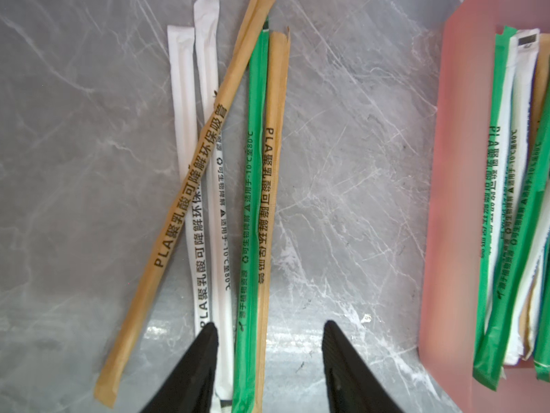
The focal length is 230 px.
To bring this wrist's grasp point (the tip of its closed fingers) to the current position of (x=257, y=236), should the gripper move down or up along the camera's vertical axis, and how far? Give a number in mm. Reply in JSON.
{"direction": "up", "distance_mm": 32}

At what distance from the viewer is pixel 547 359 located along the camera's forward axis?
0.17m

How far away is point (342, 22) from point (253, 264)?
165 mm

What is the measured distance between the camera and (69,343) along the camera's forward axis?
127 millimetres

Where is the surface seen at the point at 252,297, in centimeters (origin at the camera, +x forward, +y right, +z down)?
(14.0, -1.4, 5.1)

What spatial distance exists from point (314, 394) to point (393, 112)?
189 millimetres

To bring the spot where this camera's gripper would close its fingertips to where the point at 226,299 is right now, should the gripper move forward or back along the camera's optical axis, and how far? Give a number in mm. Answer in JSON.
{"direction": "forward", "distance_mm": 44}

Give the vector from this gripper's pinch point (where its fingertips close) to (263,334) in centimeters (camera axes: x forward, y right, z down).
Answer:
(5.0, -0.7, 2.6)

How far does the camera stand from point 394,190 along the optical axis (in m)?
0.17

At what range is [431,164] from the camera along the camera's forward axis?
17.2 centimetres

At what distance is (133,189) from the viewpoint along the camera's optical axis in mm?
133

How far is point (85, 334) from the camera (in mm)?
128

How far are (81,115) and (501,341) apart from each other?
0.30 meters

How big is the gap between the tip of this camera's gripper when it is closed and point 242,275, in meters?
0.05

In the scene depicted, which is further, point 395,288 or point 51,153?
point 395,288

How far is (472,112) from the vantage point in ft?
0.47

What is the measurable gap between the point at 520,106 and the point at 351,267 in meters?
0.18

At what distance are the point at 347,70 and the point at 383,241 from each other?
114 millimetres

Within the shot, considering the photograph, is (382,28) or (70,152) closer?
(70,152)

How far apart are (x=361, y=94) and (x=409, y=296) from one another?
0.456 ft

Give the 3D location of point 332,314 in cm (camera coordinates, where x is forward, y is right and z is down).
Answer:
(15.7, 3.9, 6.8)

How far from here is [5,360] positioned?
0.12m

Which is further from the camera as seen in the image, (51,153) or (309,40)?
(309,40)

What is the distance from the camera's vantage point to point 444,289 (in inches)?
5.96

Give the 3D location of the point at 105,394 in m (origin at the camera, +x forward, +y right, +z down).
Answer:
(0.123, -0.090, 0.094)
